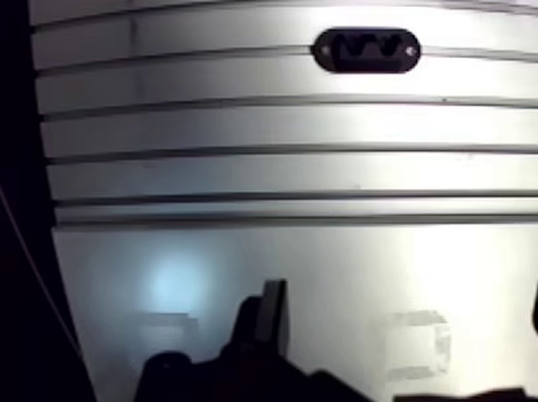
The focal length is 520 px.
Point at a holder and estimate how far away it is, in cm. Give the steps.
Pixel: (365, 48)
Opposite edges: (310, 50), (420, 50)
Span in the image = 420 - 310 = 110 px
Physical span ≈ 10.7 cm
Distance = focal length * physical span / span in the image = 520 * 10.7 / 110 = 50.6 cm
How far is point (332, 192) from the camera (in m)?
0.539
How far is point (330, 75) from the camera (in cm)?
49.1
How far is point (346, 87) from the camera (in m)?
0.496
